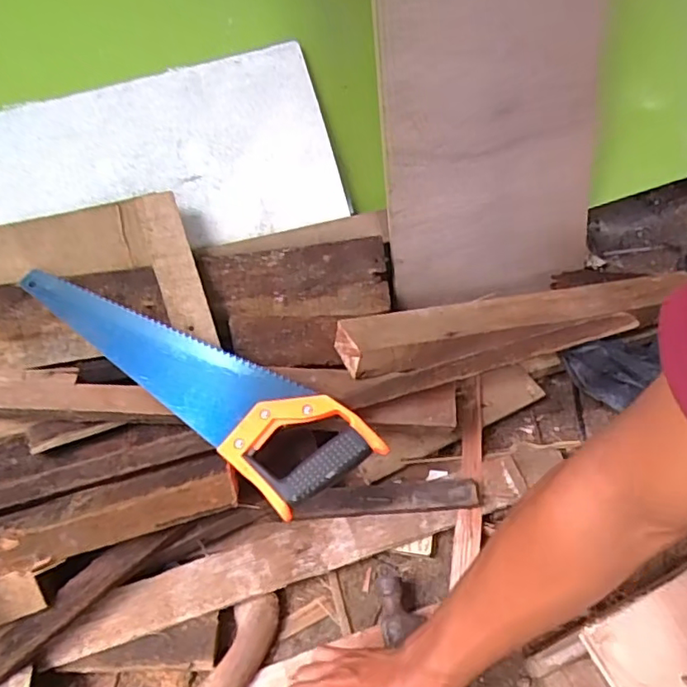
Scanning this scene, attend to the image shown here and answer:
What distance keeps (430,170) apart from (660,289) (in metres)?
0.354

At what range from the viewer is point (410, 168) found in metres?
0.746

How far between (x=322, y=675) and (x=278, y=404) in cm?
24.7

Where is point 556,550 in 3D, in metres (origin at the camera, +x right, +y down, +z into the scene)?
(0.126, 0.123, 0.350)

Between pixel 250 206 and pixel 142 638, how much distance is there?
0.515m

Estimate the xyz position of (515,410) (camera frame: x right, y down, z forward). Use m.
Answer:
(0.228, 0.089, 0.782)

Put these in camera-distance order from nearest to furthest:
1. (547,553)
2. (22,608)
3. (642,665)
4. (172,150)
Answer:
(547,553) < (642,665) < (22,608) < (172,150)

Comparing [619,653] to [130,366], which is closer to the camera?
[619,653]

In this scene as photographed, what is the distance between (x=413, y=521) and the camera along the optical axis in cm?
68.1

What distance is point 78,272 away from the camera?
2.302 feet

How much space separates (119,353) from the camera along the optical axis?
63.5cm

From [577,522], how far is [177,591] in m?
0.450

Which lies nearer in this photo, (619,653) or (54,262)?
(619,653)

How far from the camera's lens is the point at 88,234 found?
697 millimetres

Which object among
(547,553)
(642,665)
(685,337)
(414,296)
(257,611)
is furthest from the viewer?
(414,296)

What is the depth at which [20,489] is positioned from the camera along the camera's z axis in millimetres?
580

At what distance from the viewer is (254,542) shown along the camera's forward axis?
65.6 cm

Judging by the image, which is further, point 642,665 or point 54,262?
point 54,262

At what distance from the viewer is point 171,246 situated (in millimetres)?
689

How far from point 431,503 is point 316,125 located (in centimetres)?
49.7

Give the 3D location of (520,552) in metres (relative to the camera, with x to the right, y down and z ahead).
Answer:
(0.110, 0.130, 0.366)

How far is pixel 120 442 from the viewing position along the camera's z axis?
2.138 ft

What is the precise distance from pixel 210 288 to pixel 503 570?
0.481m
